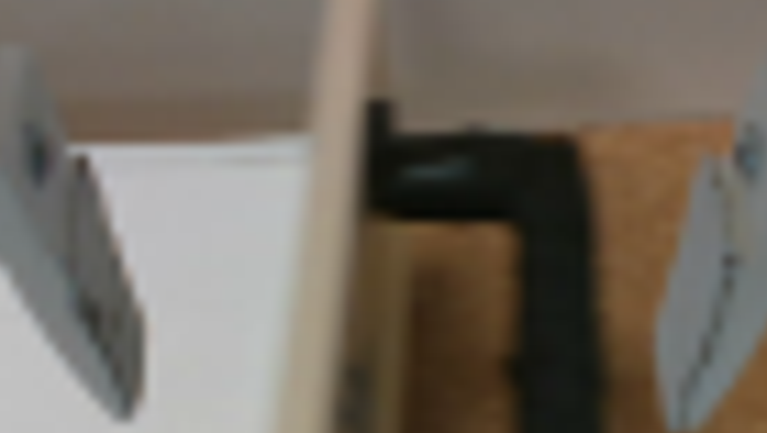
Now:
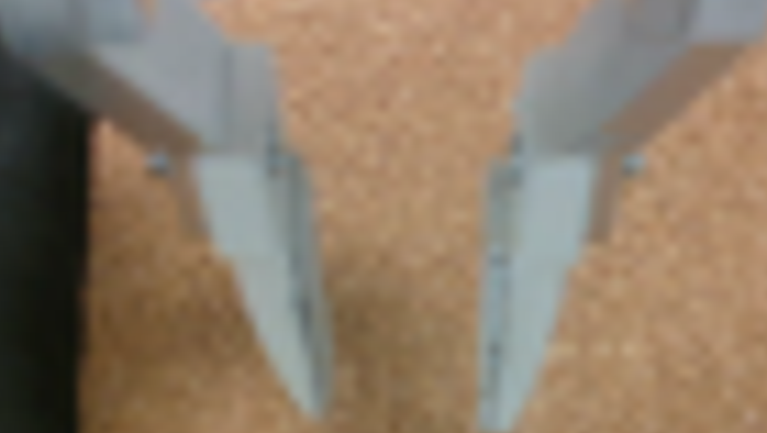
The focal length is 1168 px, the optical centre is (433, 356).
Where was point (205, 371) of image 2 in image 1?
hidden
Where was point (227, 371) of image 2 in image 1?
hidden
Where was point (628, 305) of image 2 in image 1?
out of view
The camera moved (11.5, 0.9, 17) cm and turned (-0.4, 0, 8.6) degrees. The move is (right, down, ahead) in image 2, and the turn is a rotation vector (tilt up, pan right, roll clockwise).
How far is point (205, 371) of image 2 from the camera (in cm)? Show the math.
Same point in image 1: hidden, so can't triangulate
Depth by eye ~ 36.8 cm
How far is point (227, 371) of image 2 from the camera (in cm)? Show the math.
Same point in image 1: hidden, so can't triangulate
Depth by eye ~ 36.7 cm
